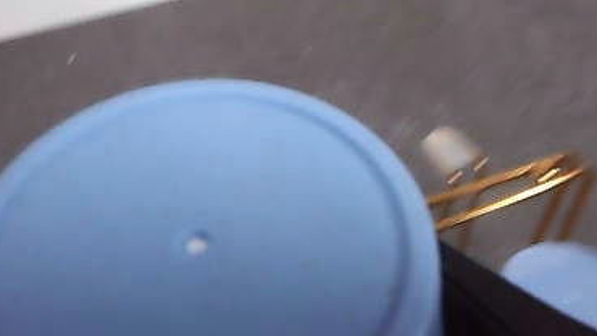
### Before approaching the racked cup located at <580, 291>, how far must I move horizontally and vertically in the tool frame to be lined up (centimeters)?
15.3 cm to the right, then 11.3 cm down

